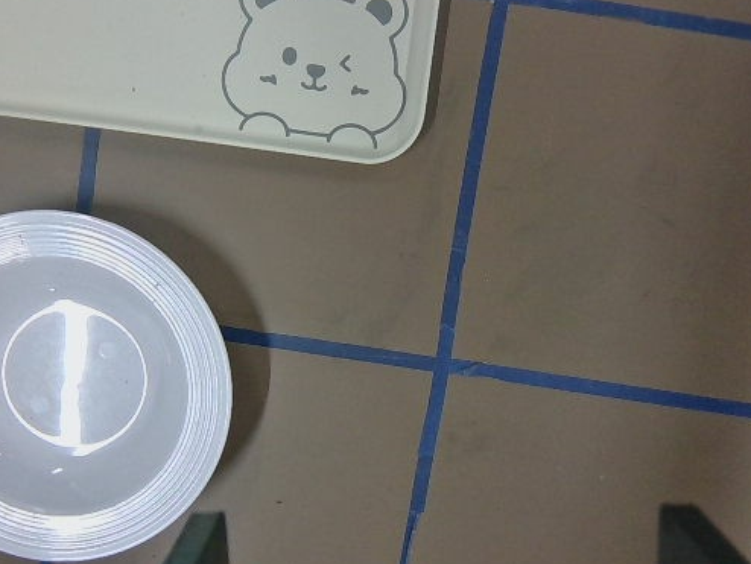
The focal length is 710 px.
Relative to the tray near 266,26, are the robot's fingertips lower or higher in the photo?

Lower.

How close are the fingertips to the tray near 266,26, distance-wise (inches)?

Approximately 14in.

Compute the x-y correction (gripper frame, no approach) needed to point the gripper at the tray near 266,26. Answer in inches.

3in left, 7in up.

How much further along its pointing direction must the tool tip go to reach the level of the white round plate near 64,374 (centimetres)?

Approximately 29cm.

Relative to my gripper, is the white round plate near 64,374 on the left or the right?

Left.

